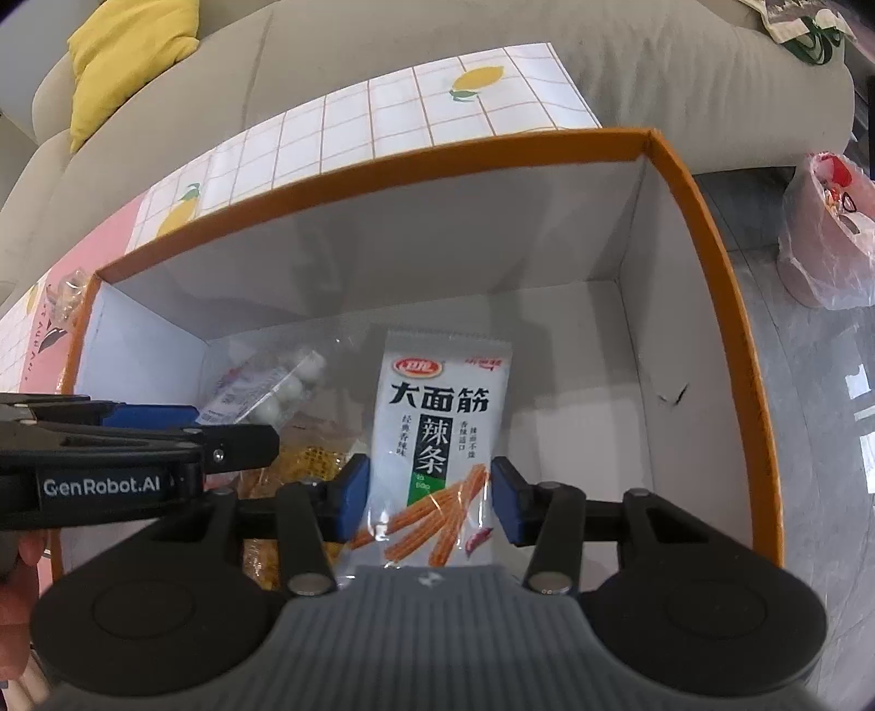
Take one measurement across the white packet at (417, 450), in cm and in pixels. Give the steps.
True size ≈ 4.3 cm
Opposite edges: (372, 446), (490, 457)
Size in the image = √((490 − 372)² + (457 − 446)²) = 119 px
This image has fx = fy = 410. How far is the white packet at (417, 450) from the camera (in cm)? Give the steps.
Depth = focal length × true size / size in the image = 410 × 4.3 / 119 = 14.8 cm
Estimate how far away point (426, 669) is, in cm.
4.0
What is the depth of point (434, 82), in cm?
31.8
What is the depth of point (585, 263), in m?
0.199
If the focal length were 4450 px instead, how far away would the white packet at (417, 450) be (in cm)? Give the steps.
Depth = focal length × true size / size in the image = 4450 × 4.3 / 119 = 160.8 cm
